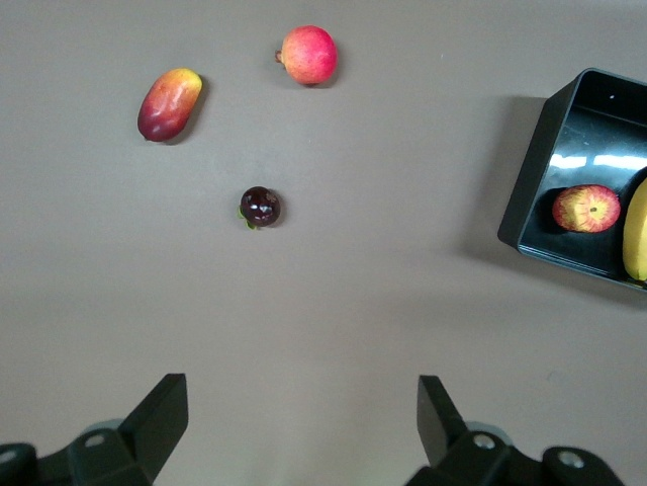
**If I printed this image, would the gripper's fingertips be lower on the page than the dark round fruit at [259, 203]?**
Yes.

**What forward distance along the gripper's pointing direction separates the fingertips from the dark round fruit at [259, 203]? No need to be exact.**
Around 17 inches.

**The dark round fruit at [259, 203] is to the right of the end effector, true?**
No.

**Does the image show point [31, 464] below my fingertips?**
Yes.

